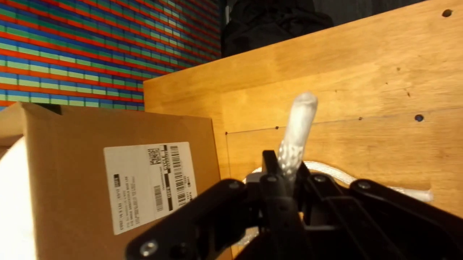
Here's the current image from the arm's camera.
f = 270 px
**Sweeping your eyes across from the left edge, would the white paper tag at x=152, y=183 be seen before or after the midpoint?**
before

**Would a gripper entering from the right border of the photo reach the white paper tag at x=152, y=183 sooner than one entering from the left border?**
no

